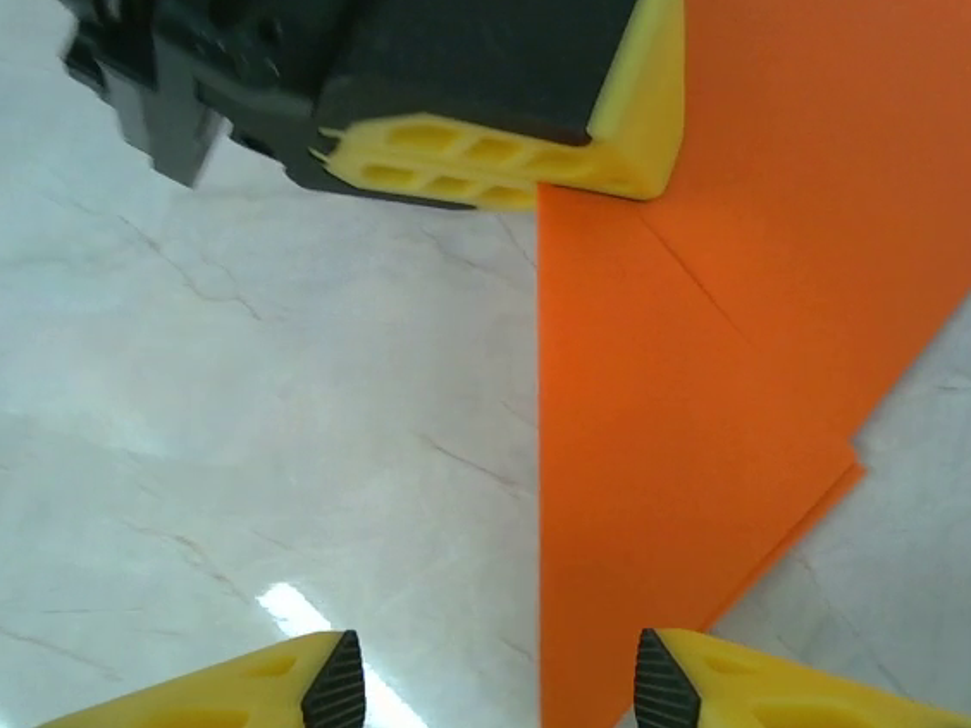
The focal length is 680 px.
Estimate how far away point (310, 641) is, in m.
0.085
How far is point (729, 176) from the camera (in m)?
0.144
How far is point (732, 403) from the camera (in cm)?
13.8
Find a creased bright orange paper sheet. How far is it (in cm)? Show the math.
Location: (730, 320)
Endpoints: (540, 226), (852, 432)
Size in the image = √((852 - 540)² + (432 - 226)²) = 374 px
Real size ≈ 7.8 cm
Depth = focal length · real size / size in the image = 680 · 7.8 / 374 = 14.2 cm
